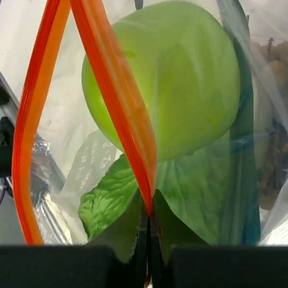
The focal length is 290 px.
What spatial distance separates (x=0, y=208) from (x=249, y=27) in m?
0.655

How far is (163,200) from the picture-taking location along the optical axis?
0.389ft

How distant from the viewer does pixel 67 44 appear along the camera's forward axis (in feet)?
1.619

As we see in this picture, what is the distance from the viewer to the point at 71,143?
51.1 cm

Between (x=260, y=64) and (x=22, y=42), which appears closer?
(x=260, y=64)

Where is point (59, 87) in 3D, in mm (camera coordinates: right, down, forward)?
(-148, -100, 520)

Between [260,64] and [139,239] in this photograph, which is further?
[260,64]

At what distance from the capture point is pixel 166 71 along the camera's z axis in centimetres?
15.4

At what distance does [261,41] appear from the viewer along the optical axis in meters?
0.305

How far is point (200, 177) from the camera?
184mm

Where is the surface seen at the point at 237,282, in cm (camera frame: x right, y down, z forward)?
(1.0, 1.5, 3.1)

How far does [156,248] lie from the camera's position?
76mm

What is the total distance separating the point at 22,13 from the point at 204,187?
545mm

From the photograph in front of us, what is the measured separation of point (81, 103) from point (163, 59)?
0.353 metres

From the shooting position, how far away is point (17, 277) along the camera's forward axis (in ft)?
0.105

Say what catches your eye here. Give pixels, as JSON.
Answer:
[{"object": "zipper strip", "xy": [110, 85]}]

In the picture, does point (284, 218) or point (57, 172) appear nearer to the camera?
point (284, 218)

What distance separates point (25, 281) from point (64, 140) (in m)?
0.508
